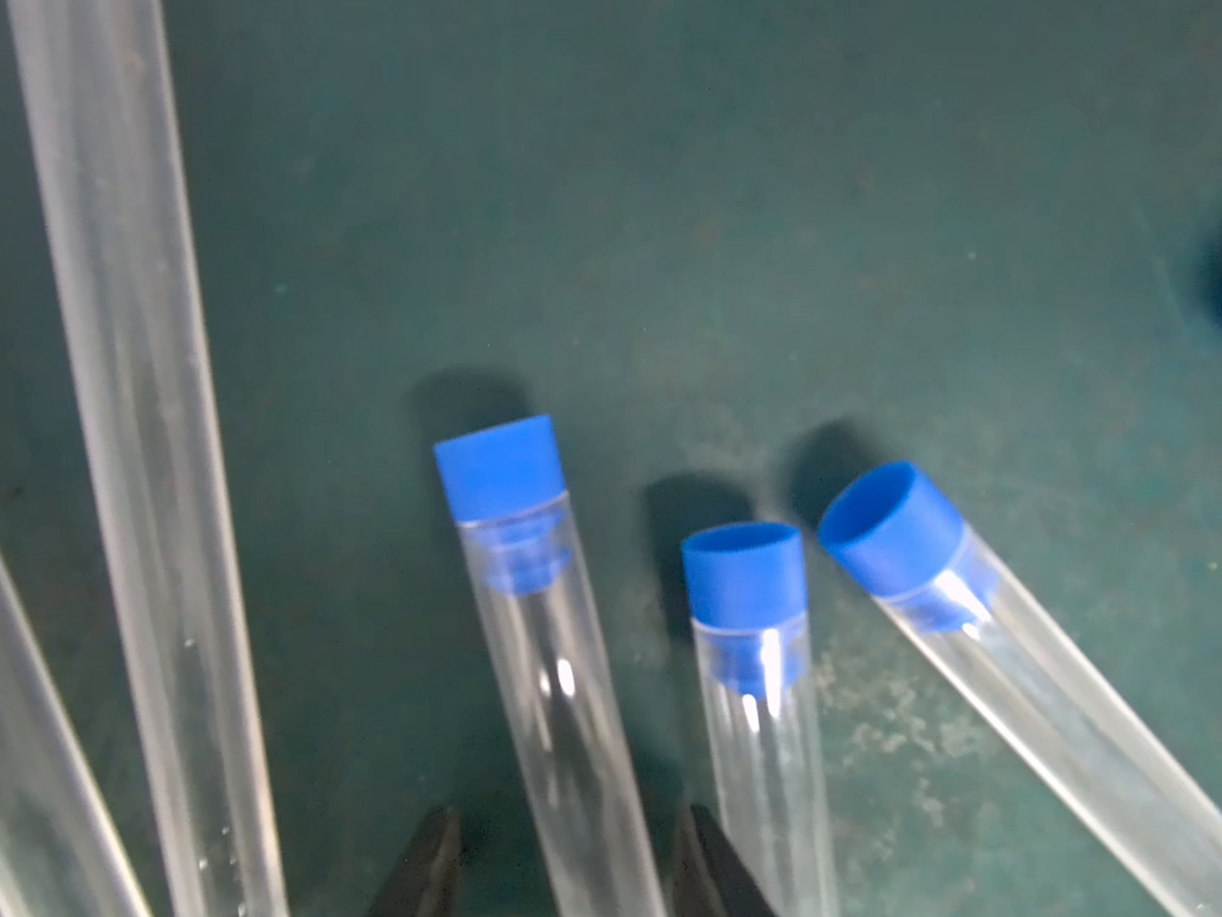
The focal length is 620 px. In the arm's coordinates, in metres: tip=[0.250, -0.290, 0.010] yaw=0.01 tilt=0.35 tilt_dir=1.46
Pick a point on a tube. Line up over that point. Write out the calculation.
Tube: at (555, 697)
Going straight down, the gripper lands at: (570, 857)
Error right in the picture ≈ -0.002 m
Error up in the picture ≈ 0.026 m
Picture right, in the arm's axes = (cos(yaw), sin(yaw)) = (cos(0.01), sin(0.01)) = (1.000, 0.010)
Picture up, in the arm's axes = (-sin(yaw), cos(yaw)) = (-0.010, 1.000)
Move = error right * picture right + error up * picture up = -0.002 * (1.000, 0.010) + 0.026 * (-0.010, 1.000) = (-0.002, 0.026) m
New position = tip + move = (0.250, -0.290) + (-0.002, 0.026) = (0.248, -0.264) m
Distance to move = sqrt((-0.002)^2 + 0.026^2) = 0.026 m
Lined up already (within 0.02 m)? 0.026 >= 0.02, so no
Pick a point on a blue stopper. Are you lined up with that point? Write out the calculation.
Blue stopper: at (500, 471)
Going straight down, the gripper lands at: (570, 857)
Error right in the picture ≈ -0.008 m
Error up in the picture ≈ 0.056 m
Picture right, in the arm's axes = (cos(yaw), sin(yaw)) = (cos(0.01), sin(0.01)) = (1.000, 0.010)
Picture up, in the arm's axes = (-sin(yaw), cos(yaw)) = (-0.010, 1.000)
Move = error right * picture right + error up * picture up = -0.008 * (1.000, 0.010) + 0.056 * (-0.010, 1.000) = (-0.009, 0.056) m
New position = tip + move = (0.250, -0.290) + (-0.009, 0.056) = (0.241, -0.234) m
Distance to move = sqrt((-0.009)^2 + 0.056^2) = 0.057 m
Lined up (within 0.02 m)? 0.057 >= 0.02, so no
